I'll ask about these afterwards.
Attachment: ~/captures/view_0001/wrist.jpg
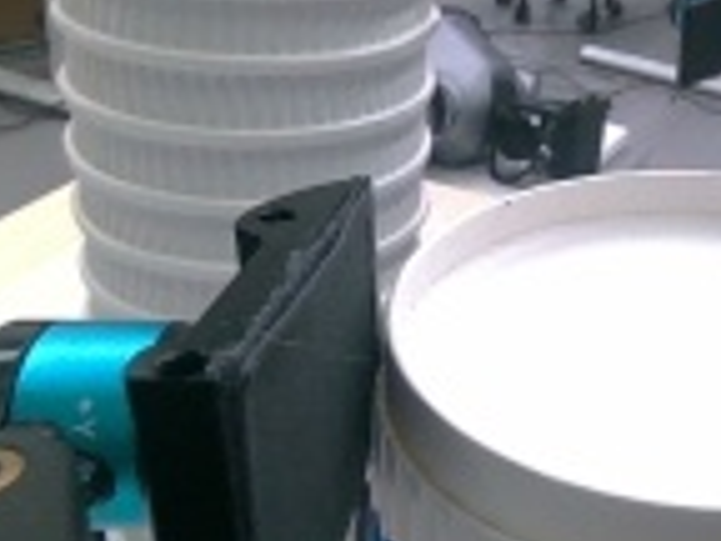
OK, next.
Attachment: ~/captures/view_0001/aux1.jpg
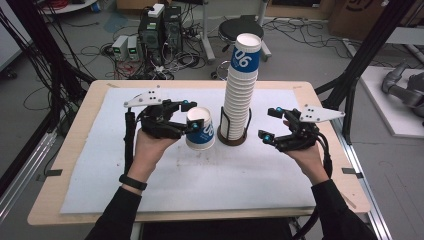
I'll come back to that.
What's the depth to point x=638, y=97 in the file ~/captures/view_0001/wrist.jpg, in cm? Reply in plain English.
Somewhere near 278.6cm.

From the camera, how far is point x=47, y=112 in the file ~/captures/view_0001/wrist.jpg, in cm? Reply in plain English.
Somewhere near 240.8cm.

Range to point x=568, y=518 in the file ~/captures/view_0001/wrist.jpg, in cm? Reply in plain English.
About 7.5cm from the camera.

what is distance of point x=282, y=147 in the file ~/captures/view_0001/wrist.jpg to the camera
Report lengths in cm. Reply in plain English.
Close to 22.1cm.

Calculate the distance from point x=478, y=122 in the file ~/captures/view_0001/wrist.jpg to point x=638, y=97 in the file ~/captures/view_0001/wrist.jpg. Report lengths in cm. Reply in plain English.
The distance is about 83.7cm.

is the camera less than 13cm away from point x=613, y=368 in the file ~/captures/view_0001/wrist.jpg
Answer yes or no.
yes

